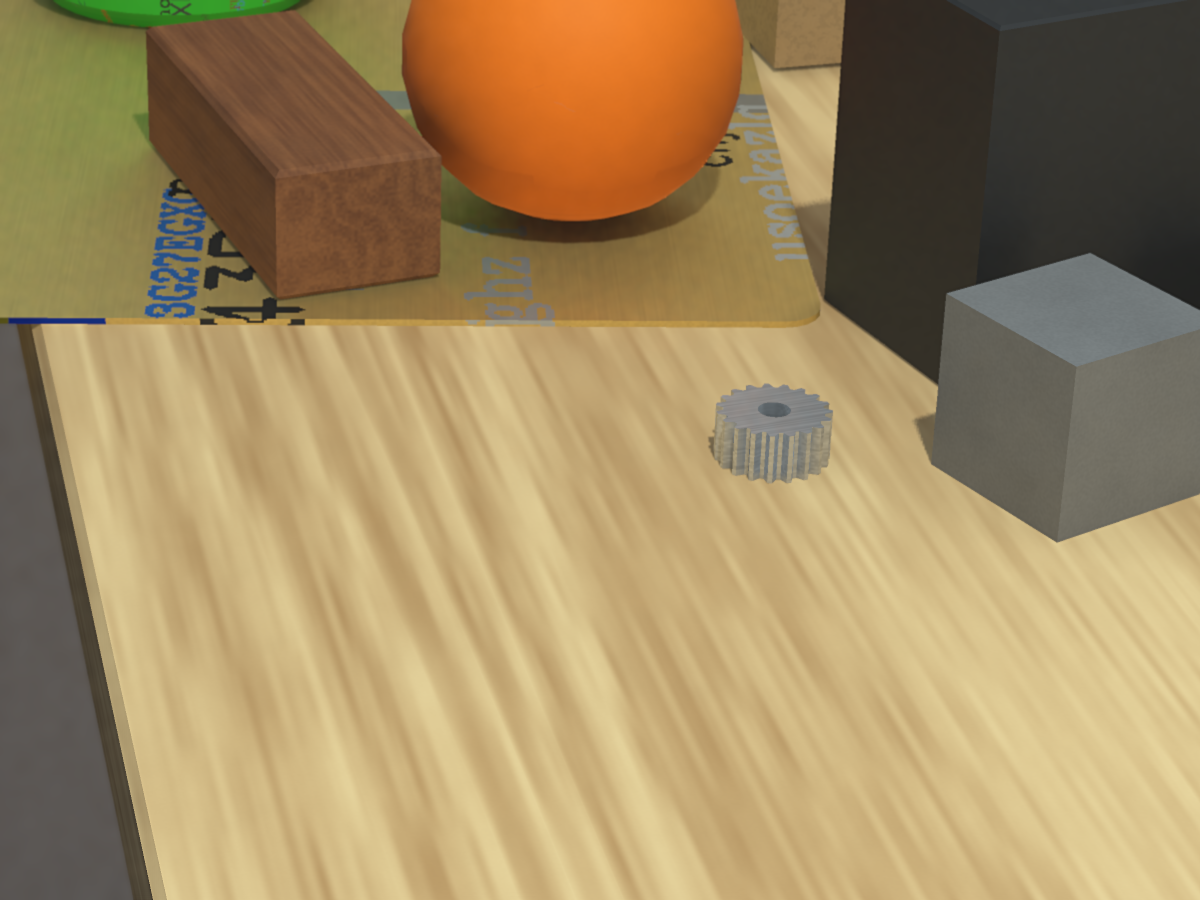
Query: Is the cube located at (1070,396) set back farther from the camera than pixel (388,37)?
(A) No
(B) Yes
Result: A
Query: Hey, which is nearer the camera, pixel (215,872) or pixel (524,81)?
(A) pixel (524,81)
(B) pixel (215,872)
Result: B
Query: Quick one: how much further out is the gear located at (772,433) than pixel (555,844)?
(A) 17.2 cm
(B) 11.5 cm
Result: B
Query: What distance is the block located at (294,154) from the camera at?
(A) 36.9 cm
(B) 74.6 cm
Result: B
